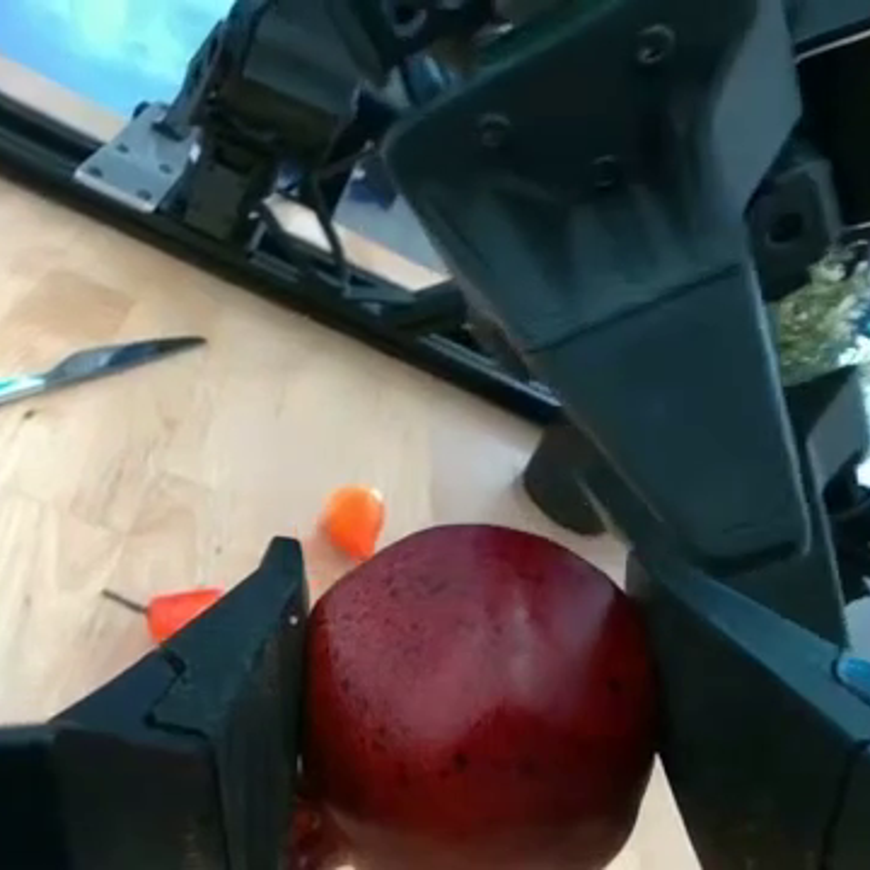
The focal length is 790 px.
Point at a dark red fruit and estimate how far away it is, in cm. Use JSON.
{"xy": [477, 721], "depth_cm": 8.1}
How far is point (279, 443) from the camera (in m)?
0.406
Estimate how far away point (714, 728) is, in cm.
7.9
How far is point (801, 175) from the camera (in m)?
0.144
